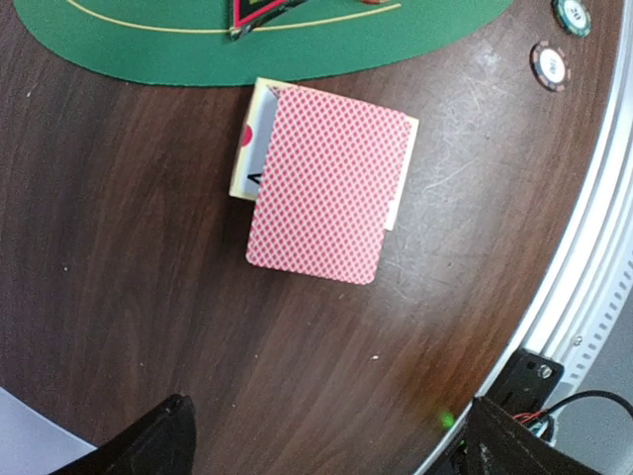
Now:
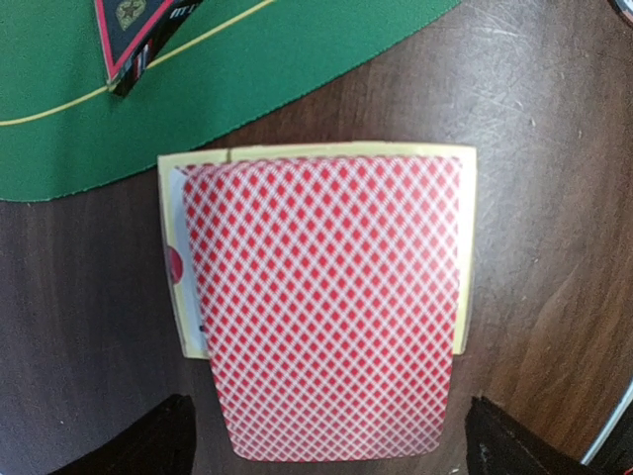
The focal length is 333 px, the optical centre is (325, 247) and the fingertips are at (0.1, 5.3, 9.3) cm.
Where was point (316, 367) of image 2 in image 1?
[310, 213]
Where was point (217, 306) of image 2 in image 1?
[267, 161]
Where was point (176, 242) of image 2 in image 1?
[253, 123]
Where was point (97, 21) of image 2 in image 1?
out of view
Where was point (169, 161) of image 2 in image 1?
[263, 81]
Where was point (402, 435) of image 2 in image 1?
[348, 267]
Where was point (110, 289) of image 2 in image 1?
[175, 153]
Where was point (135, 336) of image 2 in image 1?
[180, 190]
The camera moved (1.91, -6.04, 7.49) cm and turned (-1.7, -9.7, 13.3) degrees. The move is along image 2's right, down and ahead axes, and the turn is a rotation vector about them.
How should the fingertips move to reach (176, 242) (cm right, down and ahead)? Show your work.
Same point in image 1: (253, 123)
Lens distortion: too large to triangulate
Depth: about 9.1 cm
Right of the camera: about -4.3 cm
Down from the camera: about -0.1 cm
From the fingertips = (right, down, depth) - fingertips = (-4.3, -0.1, 9.1) - (0.1, 5.3, 9.3) = (-4.4, -5.4, -0.2) cm
If I closed now, would that point be between the fingertips? no
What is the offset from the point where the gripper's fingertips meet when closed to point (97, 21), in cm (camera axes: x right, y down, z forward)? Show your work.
Same point in image 1: out of view, so can't triangulate
Depth: about 8.0 cm
Right of the camera: about -8.1 cm
Down from the camera: about -8.1 cm
From the fingertips = (right, down, depth) - fingertips = (-8.1, -8.1, 8.0) - (0.1, 5.3, 9.3) = (-8.2, -13.4, -1.3) cm
If I closed now, would that point be between the fingertips? no
